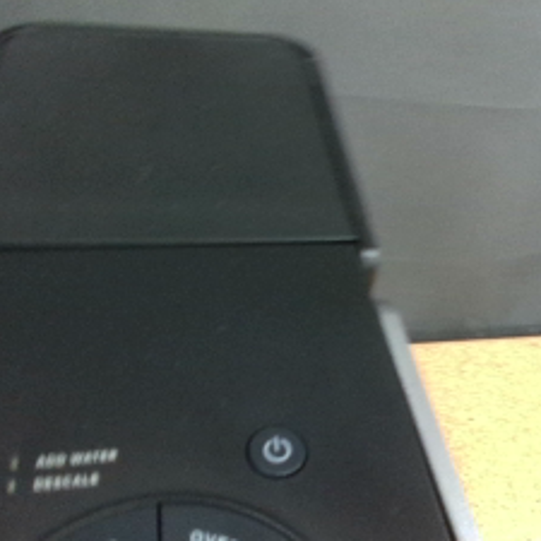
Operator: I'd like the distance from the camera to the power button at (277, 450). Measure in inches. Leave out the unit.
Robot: 5.9
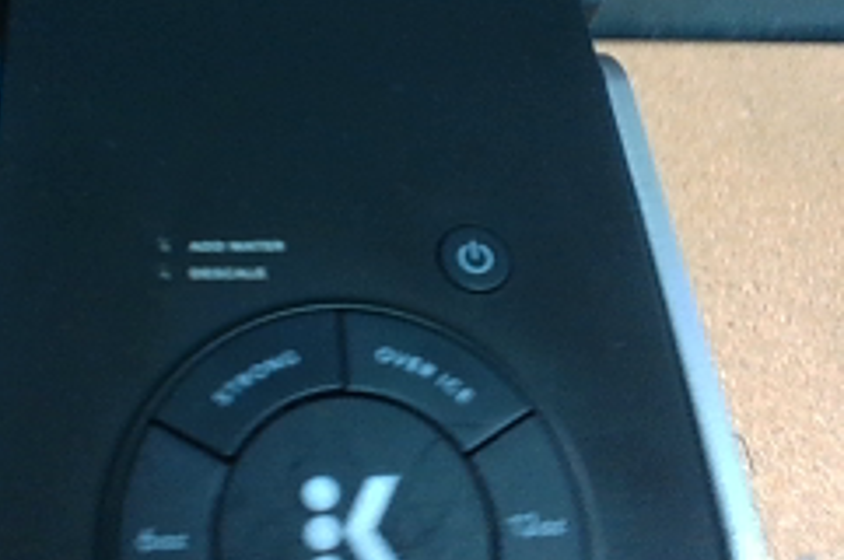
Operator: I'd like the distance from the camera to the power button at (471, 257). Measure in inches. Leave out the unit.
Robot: 6.8
